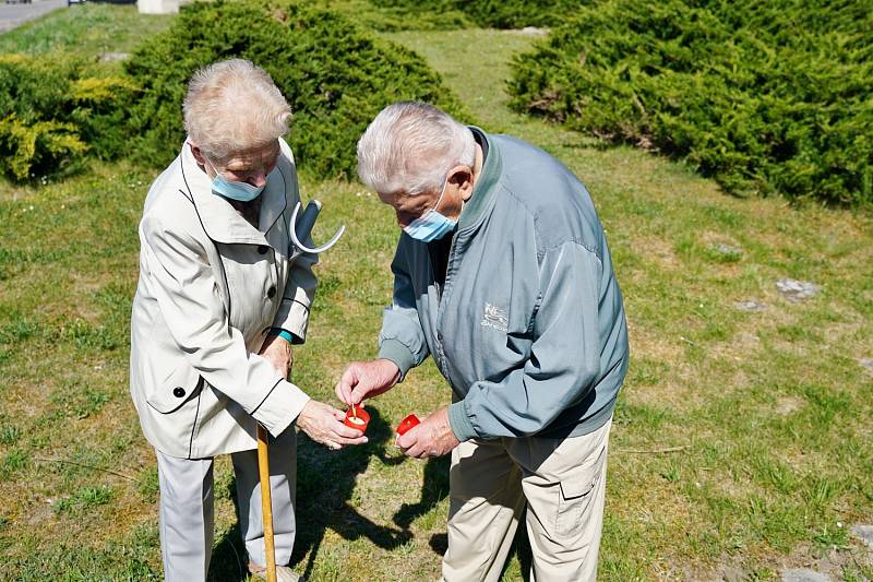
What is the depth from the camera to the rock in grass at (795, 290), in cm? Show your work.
Edges: (775, 284), (820, 291)
Real span across the view ≈ 35.9 cm
Apparent span = √((820 − 775)² + (291 − 284)²) = 46 px
Focal length ≈ 820 px
Distance = focal length × real span / apparent span = 820 × 35.9 / 46 = 640.0 cm
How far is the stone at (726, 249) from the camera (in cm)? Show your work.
Edges: (711, 247), (741, 252)
Real span across the view ≈ 25.9 cm
Apparent span = √((741 − 711)² + (252 − 247)²) = 30 px
Distance = focal length × real span / apparent span = 820 × 25.9 / 30 = 707.9 cm
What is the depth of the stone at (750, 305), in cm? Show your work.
Edges: (734, 306), (766, 306)
Real span across the view ≈ 24.4 cm
Apparent span = 766 − 734 = 32 px
Distance = focal length × real span / apparent span = 820 × 24.4 / 32 = 625.2 cm
